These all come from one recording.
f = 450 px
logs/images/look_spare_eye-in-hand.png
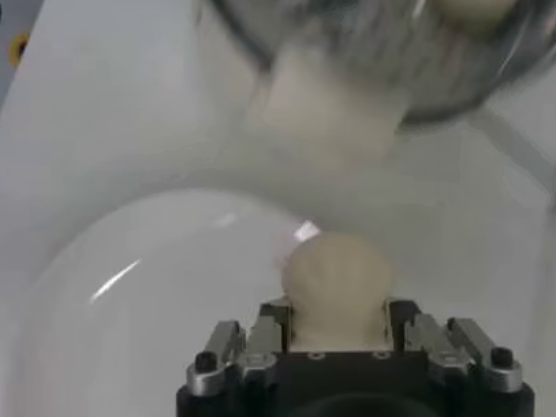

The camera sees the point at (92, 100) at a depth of 17.4 in.
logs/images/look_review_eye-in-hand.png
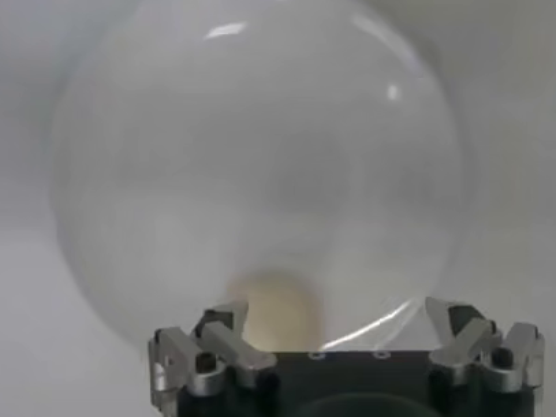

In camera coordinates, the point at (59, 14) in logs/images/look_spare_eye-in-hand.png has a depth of 17.5 in.
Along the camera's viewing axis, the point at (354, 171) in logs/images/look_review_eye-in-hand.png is 14.5 in out.
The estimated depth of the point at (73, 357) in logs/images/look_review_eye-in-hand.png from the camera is 14.0 in.
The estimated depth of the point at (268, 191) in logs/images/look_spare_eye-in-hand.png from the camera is 18.4 in.
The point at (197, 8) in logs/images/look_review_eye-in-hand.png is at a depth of 13.0 in.
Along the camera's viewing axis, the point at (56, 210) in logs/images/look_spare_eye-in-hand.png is 16.8 in out.
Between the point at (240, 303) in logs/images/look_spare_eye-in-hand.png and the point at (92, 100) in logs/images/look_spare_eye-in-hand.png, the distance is 9.4 in.
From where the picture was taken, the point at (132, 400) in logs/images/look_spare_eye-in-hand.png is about 16.5 in away.
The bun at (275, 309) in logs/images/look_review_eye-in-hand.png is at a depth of 14.5 in.
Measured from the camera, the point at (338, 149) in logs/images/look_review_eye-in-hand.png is 14.4 in away.
